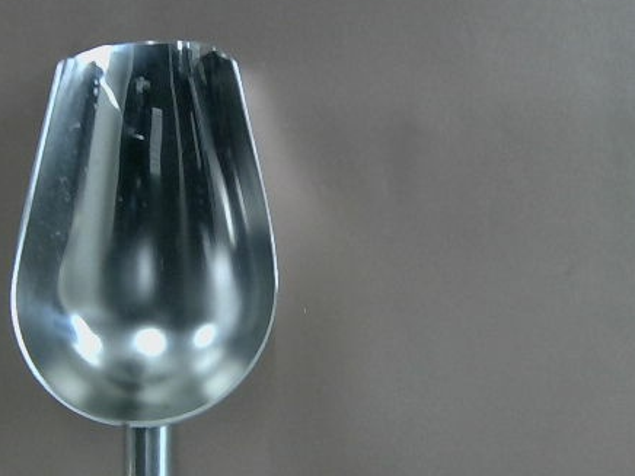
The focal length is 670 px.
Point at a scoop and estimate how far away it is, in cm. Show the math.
Location: (146, 277)
Edge pixels: (12, 301), (274, 301)
Size in the image = 274 - 12 = 262 px
Actual size ≈ 10.3 cm
Distance from the camera = focal length * actual size / size in the image = 670 * 10.3 / 262 = 26.3 cm
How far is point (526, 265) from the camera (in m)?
0.281
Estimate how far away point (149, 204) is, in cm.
26.4
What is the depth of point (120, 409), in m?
0.264
